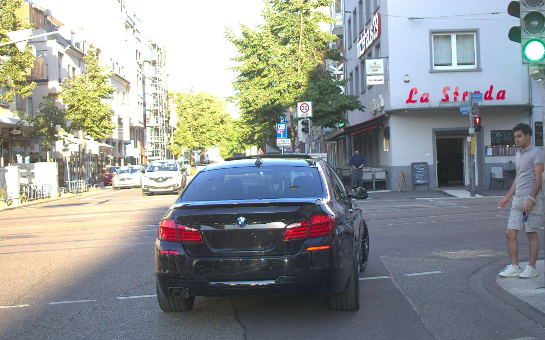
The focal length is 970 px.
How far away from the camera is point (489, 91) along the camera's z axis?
112 feet

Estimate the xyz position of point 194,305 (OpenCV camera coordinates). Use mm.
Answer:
(-727, 1304, 9210)

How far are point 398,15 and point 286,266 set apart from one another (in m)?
32.0

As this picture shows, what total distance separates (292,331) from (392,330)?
2.78 feet

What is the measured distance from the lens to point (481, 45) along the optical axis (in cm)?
3940

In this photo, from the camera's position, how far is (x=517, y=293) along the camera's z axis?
32.7ft

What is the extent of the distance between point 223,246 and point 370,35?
140ft

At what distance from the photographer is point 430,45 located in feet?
128

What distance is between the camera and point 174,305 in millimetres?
8819

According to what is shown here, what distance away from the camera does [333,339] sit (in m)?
7.97

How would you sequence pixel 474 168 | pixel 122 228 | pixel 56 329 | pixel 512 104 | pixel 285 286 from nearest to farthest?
1. pixel 285 286
2. pixel 56 329
3. pixel 122 228
4. pixel 512 104
5. pixel 474 168

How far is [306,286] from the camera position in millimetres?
8046

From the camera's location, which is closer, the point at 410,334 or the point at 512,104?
the point at 410,334

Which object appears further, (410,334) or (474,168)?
(474,168)

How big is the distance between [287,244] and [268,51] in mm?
34198

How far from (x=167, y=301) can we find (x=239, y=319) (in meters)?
0.82

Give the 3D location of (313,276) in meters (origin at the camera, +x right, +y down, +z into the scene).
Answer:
(0.35, 0.90, 7.97)

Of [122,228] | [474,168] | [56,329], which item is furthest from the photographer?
[474,168]

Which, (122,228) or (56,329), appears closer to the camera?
(56,329)

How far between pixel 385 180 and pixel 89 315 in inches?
1413

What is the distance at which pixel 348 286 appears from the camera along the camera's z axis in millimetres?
7864

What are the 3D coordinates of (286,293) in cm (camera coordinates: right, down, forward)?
(13, 104, 797)

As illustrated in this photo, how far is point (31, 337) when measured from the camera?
27.2 ft
